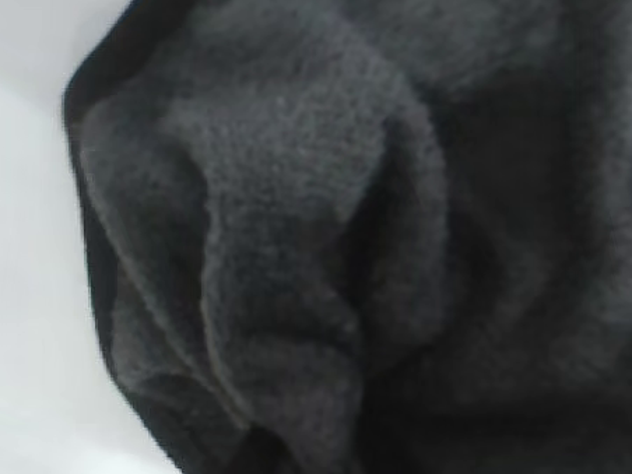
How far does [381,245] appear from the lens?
12.3 centimetres

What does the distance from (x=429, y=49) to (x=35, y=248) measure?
8.5 cm

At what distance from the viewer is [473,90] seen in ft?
0.414

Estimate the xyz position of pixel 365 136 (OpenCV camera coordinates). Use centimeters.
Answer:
(0.8, -1.7, 12.0)

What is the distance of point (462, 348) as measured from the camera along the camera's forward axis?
0.128 m

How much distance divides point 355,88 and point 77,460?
0.096 m

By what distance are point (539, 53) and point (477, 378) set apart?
0.057 meters

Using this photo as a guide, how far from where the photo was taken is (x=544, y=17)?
12.4 cm

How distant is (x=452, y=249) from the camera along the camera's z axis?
127 mm

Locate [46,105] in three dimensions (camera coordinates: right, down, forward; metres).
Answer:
(-0.051, -0.025, 0.137)

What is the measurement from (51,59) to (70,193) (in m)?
0.025

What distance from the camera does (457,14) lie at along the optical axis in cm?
12.3

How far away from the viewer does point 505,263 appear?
12.9cm

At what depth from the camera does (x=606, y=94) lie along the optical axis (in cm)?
12.4

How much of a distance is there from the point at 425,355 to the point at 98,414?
0.069 meters

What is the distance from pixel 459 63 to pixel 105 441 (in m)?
0.102

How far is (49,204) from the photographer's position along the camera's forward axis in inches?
5.53

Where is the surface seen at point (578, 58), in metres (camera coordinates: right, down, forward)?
(0.044, -0.030, 0.125)
